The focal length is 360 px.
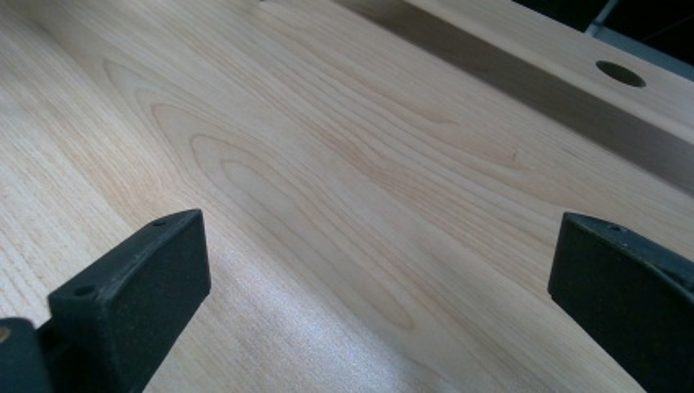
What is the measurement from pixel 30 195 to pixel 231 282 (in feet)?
0.38

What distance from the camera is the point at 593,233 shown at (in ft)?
0.27

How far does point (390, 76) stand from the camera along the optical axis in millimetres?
348

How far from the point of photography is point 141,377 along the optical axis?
6.5cm

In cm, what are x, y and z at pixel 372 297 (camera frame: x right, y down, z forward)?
(1.4, 5.2, 18.7)

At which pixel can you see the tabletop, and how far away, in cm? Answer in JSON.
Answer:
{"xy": [434, 162], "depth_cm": 27.1}

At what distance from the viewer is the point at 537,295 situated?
0.683 ft

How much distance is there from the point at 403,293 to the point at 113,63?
274 millimetres

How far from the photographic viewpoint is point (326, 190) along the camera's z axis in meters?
0.23

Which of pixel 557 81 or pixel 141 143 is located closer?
pixel 141 143

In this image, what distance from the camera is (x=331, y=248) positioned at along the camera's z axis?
202mm

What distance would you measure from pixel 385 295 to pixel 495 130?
0.21 m

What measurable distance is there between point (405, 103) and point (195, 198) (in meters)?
0.20

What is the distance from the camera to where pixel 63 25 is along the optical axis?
0.29 meters

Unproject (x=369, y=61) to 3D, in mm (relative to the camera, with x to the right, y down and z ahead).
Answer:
(23, -138, 359)

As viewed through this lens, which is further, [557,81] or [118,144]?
[557,81]

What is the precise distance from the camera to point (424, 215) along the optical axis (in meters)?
0.23

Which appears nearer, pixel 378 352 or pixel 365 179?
pixel 378 352
